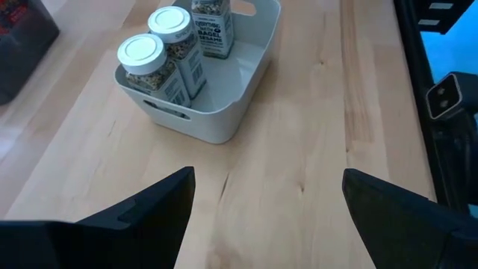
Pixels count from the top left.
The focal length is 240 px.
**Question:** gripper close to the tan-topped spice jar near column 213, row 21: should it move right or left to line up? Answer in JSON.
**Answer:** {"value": "left"}

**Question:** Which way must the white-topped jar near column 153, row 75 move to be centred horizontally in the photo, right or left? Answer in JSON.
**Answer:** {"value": "right"}

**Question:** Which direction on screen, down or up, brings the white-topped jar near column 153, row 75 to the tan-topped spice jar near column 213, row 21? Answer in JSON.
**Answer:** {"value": "up"}

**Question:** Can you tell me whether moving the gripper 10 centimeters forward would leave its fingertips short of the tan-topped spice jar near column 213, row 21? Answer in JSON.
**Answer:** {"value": true}

